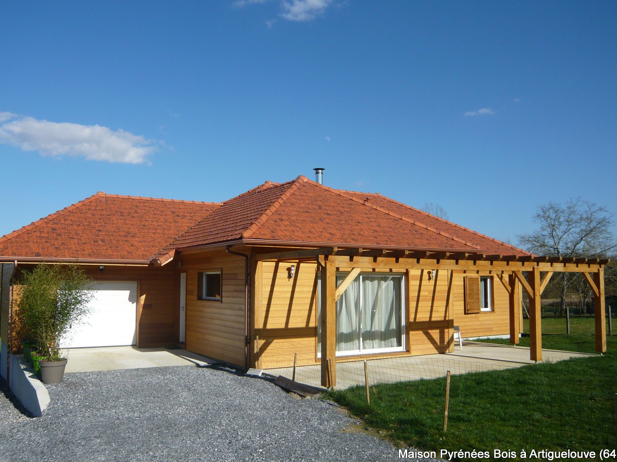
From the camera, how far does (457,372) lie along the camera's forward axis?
34.1 ft

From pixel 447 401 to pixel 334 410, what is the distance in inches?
73.0

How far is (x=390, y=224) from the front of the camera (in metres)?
14.2

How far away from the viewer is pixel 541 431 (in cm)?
620

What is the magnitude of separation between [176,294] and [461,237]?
9469mm

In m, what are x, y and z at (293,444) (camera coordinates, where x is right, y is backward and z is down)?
(-0.18, -6.10, 2.58)

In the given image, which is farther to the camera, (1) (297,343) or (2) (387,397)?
(1) (297,343)

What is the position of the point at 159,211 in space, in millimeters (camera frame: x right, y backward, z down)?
(-5036, -17018, -663)

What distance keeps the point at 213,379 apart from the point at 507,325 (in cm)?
1221

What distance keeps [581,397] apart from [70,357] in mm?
11339

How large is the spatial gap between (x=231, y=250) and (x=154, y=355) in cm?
424

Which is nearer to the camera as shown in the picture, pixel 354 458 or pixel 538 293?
pixel 354 458

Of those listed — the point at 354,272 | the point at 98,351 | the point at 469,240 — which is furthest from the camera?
the point at 469,240

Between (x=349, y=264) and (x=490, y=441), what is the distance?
4.03 metres

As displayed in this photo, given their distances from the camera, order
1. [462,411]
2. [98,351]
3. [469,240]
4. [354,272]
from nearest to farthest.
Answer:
[462,411]
[354,272]
[98,351]
[469,240]

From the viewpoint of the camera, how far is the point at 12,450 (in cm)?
632

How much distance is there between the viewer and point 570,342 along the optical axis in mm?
15422

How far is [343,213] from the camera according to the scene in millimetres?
13801

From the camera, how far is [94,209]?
1613 cm

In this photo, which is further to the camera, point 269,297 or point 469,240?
point 469,240

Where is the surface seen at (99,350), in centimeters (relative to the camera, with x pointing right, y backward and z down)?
(-574, -1383, 329)

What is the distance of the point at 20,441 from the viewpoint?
21.8 feet

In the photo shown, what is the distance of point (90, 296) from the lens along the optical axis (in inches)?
515
